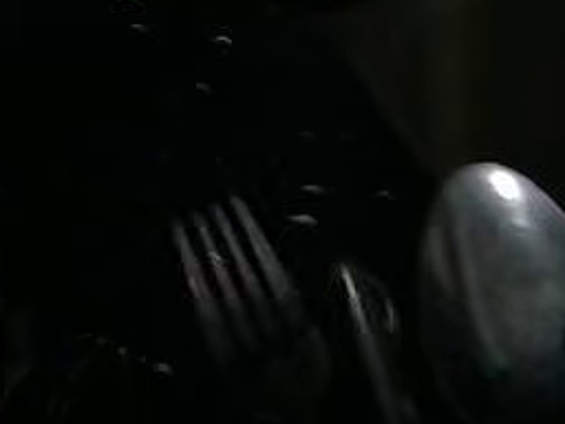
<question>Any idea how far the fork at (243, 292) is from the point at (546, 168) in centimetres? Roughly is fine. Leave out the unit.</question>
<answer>27</answer>
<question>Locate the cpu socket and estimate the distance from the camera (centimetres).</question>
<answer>Not in frame</answer>
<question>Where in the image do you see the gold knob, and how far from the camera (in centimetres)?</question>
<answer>No gold knob in this image</answer>
